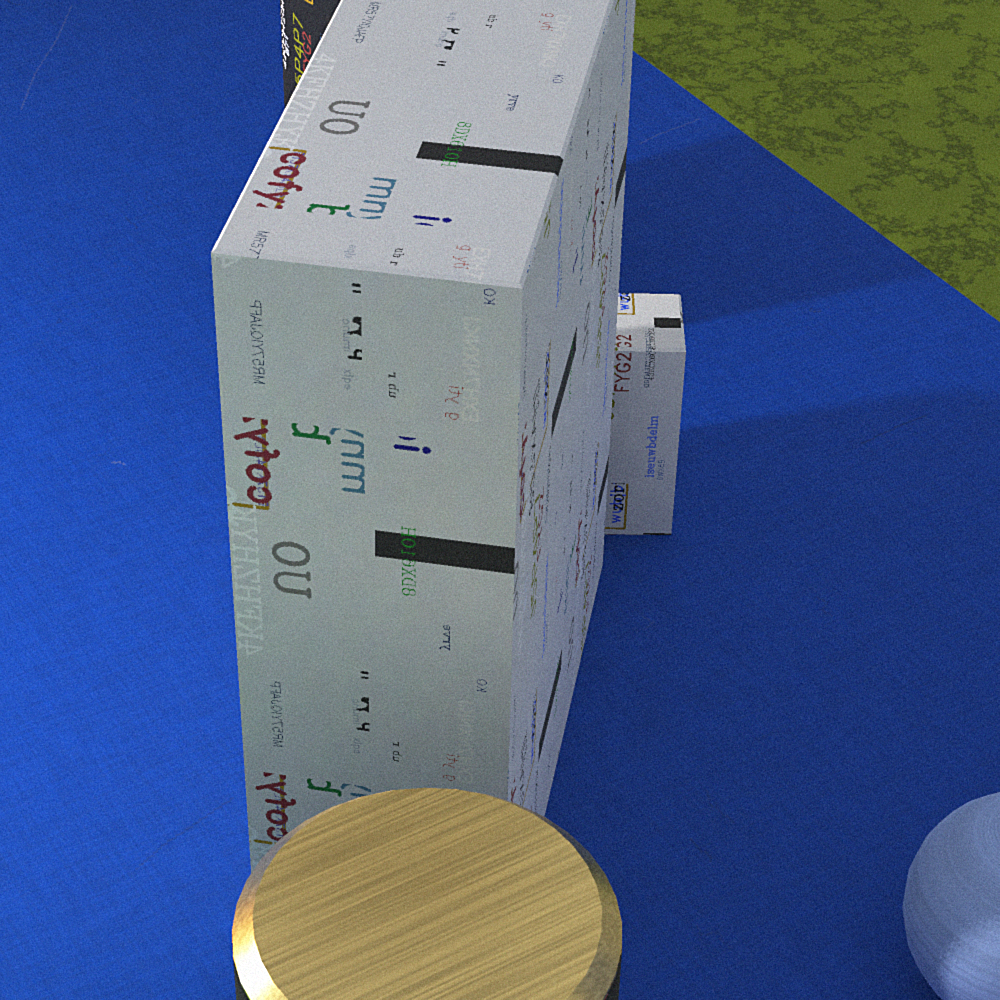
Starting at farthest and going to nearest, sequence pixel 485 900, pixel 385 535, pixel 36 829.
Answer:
1. pixel 36 829
2. pixel 385 535
3. pixel 485 900

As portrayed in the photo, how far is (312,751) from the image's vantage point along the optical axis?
0.538 meters

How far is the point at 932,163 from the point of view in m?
2.317

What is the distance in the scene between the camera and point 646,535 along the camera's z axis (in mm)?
721

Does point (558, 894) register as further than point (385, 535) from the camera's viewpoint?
No

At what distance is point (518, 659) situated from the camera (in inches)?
20.59

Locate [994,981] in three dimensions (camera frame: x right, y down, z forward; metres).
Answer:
(0.112, 0.109, 0.545)

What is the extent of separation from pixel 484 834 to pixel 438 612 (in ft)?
0.181

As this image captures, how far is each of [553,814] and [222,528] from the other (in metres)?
0.152

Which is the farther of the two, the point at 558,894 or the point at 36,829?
the point at 36,829

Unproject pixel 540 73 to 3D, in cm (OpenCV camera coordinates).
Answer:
(0.9, -9.2, 51.8)

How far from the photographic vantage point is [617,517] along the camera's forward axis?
0.716 meters

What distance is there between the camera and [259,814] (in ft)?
1.817

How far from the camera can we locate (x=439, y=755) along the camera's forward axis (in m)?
0.532

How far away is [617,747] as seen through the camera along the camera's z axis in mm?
649

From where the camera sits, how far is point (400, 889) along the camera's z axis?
0.460 m

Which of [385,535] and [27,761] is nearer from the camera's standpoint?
[385,535]

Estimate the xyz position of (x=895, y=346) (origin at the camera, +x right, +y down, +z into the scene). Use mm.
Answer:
(132, -51, 802)

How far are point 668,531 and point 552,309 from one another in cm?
22.4

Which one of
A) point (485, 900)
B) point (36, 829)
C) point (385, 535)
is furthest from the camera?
point (36, 829)

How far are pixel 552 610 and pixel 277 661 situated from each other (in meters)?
0.085

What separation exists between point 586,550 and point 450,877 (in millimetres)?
201

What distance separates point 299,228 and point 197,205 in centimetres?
40.7
